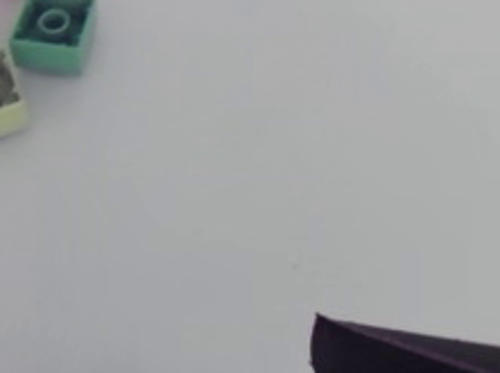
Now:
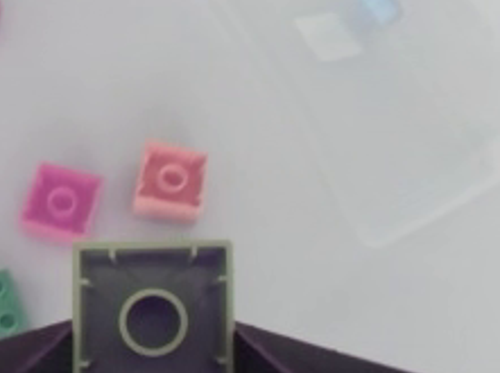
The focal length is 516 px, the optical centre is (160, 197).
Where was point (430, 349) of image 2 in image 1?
[347, 47]
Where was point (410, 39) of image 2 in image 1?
out of view
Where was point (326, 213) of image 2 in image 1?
out of view
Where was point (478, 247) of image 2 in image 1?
out of view
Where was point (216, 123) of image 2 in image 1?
out of view
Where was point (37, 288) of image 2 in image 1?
out of view
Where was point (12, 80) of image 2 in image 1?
out of view
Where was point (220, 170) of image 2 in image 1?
out of view
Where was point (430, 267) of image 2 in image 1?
out of view
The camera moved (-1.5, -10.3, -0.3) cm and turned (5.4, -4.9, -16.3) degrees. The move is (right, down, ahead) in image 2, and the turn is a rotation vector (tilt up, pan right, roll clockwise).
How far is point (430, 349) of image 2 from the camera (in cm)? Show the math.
Match in image 1: (347, 47)
Lens distortion: too large to triangulate
Depth ≈ 24.1 cm
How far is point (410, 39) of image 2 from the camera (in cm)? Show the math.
Match in image 1: out of view, so can't triangulate
Depth ≈ 16.0 cm
